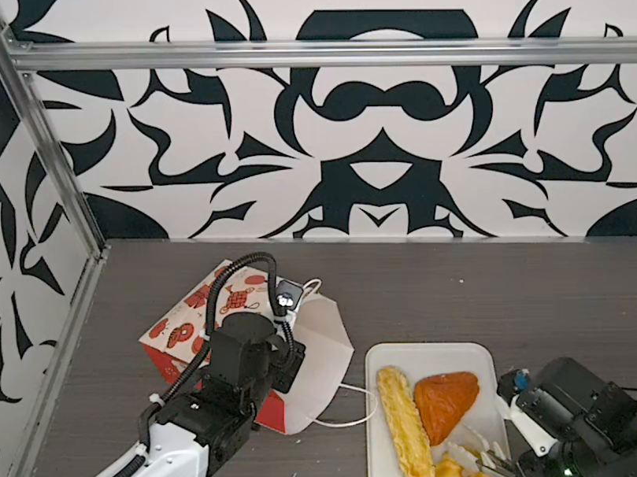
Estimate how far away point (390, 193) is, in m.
1.188
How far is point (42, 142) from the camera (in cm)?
105.6
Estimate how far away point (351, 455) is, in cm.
92.1
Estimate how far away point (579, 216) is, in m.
1.233
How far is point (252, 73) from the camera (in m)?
0.991
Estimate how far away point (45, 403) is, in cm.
105.2
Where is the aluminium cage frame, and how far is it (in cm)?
(28, 57), 94.7 cm
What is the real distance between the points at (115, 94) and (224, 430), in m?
0.698
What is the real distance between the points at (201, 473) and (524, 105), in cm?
82.5
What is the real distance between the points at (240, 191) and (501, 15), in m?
0.564
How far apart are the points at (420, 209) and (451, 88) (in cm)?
26.7
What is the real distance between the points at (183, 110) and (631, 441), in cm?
89.4
